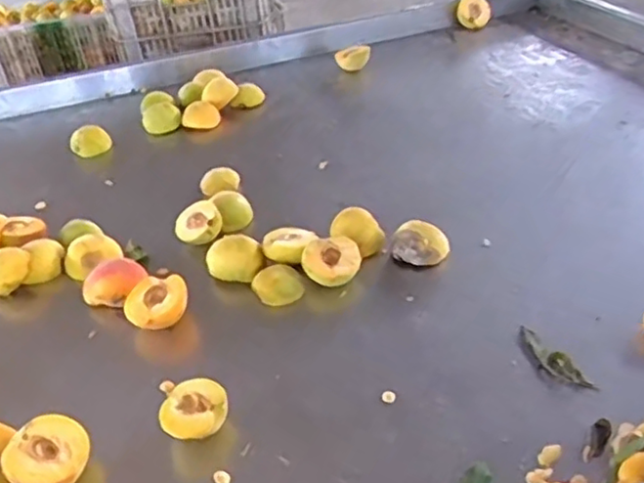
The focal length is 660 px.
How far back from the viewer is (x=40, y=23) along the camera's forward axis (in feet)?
8.628

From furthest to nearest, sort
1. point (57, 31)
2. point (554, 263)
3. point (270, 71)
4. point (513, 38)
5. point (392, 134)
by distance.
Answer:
point (57, 31) → point (513, 38) → point (270, 71) → point (392, 134) → point (554, 263)

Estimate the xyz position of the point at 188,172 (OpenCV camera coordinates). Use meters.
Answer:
(-0.204, -0.105, 1.006)

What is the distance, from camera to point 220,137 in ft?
3.608

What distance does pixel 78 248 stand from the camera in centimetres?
79.1

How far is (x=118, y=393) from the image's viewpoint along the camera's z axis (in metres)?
0.637

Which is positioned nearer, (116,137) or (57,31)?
(116,137)

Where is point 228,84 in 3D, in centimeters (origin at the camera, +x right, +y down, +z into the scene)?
(-16.9, -28.2, 118.9)

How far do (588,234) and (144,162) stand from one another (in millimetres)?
663

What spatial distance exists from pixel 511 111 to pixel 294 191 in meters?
0.401

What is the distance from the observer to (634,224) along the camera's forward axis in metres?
0.771

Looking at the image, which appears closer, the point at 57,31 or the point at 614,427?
the point at 614,427

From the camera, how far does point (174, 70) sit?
1366 mm

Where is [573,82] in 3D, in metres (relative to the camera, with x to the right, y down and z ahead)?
(0.442, -0.279, 1.163)

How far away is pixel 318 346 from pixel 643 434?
0.954ft

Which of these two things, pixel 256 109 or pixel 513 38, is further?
pixel 513 38

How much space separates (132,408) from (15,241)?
32.2cm

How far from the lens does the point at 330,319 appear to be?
2.259 feet

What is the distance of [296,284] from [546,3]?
1.084 meters

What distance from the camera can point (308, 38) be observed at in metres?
1.471

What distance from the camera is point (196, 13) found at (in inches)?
61.82

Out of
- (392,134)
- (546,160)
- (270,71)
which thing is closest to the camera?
(546,160)

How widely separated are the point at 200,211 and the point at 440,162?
35.3 cm
